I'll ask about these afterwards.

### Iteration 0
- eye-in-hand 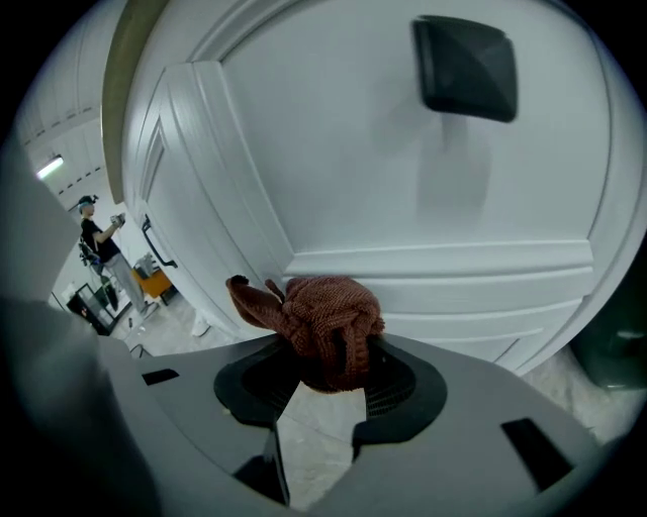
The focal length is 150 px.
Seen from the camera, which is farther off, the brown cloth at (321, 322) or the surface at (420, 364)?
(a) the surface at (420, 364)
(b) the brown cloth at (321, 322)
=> (b)
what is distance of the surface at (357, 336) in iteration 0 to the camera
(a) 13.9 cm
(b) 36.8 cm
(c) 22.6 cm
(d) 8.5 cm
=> (d)
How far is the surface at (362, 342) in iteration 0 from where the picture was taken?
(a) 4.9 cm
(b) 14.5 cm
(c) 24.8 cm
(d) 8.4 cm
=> (d)

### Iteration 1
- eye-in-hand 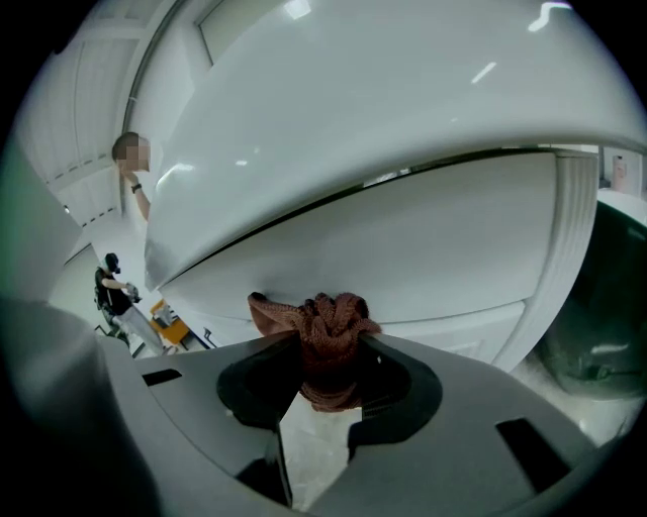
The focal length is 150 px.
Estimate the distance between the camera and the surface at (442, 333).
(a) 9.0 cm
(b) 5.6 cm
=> (a)

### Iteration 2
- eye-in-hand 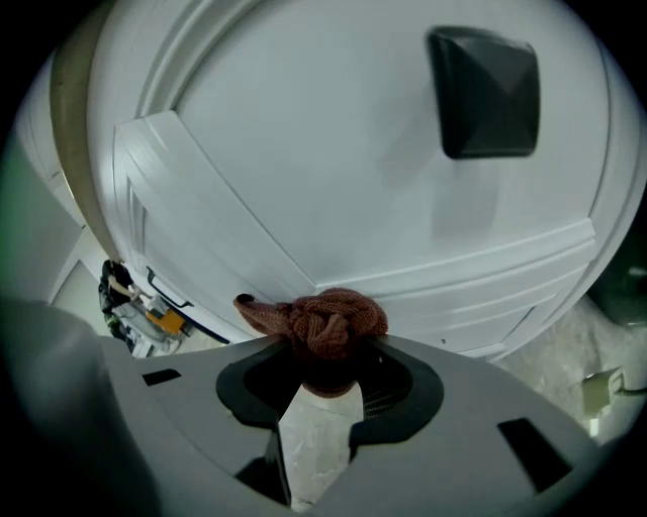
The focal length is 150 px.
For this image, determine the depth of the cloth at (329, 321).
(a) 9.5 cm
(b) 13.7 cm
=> (a)
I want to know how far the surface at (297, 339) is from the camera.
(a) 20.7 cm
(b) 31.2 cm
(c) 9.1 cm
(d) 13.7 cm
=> (c)
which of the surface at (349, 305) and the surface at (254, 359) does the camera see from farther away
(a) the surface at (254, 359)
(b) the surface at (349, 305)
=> (b)
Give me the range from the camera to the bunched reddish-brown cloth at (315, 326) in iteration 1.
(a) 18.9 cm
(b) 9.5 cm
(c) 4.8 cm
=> (b)
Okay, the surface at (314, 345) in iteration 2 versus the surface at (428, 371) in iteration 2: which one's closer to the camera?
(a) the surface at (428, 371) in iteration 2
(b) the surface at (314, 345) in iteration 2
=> (a)

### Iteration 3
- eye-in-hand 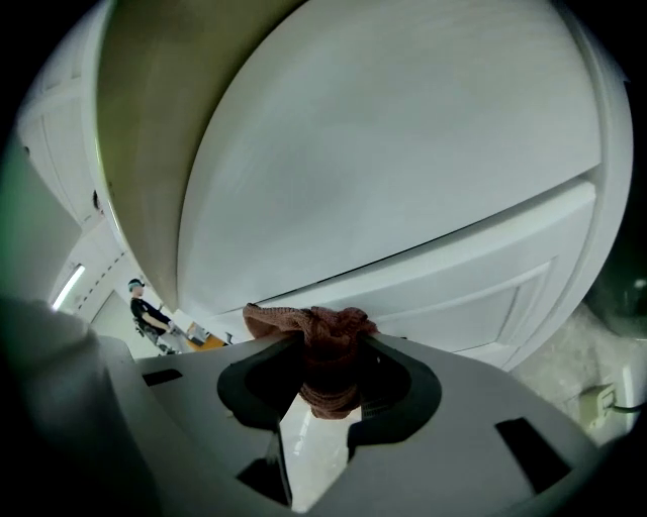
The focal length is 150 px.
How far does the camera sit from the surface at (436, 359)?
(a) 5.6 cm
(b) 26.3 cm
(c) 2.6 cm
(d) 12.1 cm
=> (a)
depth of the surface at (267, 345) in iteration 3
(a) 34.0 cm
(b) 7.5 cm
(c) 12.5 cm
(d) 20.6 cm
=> (b)
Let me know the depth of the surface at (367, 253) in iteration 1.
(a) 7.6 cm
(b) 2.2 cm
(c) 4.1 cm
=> (a)
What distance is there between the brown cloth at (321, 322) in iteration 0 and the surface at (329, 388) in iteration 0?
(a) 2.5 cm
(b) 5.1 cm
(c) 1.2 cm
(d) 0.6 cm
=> (b)
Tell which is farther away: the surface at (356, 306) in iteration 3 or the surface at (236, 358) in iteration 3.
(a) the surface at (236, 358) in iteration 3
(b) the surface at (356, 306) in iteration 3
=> (b)
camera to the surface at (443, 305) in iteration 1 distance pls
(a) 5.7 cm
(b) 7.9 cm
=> (b)
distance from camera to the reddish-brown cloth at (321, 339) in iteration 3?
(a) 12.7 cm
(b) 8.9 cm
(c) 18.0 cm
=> (b)
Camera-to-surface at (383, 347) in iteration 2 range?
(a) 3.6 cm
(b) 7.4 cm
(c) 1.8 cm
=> (b)
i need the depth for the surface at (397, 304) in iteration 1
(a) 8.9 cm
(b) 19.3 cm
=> (a)
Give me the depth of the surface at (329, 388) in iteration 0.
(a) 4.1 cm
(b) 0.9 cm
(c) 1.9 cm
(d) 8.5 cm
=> (d)
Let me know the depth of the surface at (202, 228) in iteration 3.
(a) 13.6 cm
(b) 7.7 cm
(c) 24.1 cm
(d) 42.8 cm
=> (b)
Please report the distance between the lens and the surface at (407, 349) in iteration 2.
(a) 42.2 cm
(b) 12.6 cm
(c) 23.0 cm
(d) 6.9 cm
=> (d)
